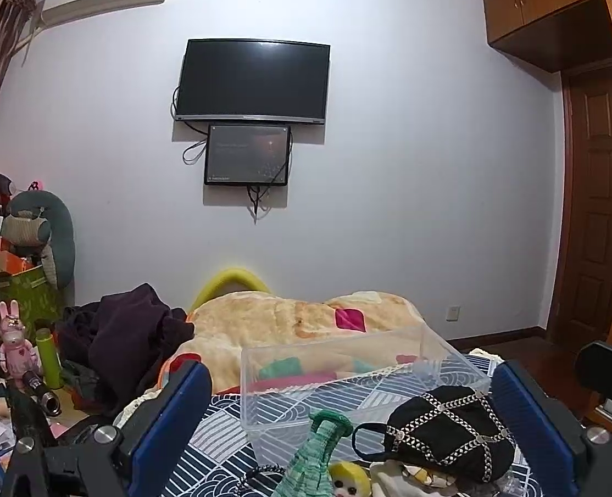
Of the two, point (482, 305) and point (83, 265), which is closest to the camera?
point (83, 265)

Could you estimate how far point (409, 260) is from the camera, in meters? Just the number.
1.81

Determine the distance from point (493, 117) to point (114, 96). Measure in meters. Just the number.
2.19

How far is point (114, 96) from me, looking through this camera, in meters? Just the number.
1.42

